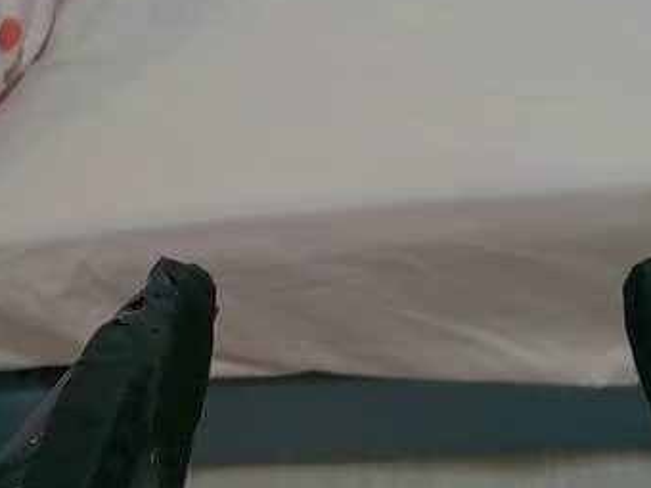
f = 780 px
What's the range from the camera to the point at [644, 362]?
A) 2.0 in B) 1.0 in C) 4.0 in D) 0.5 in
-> C
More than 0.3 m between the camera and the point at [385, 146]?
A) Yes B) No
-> A
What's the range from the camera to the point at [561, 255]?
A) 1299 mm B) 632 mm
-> B
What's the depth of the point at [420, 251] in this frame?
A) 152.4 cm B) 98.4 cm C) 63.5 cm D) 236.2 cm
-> C
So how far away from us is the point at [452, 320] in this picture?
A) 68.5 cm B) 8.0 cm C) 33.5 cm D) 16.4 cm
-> A
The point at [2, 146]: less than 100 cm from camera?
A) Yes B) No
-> A
